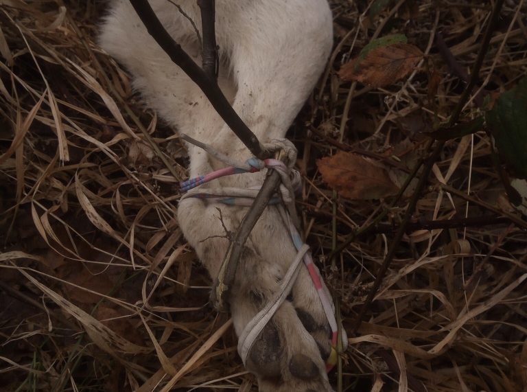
how far away is the brown dried leaf @ (382, 64) from the green leaf @ (381, 43)
Estimated: 1.4 cm.

Find the distance between pixel (262, 16) and the thin twig @ (241, 240).
It comes to 19.9 cm.

From the camera, how far is pixel (262, 16)?
Depth: 48.8 cm.

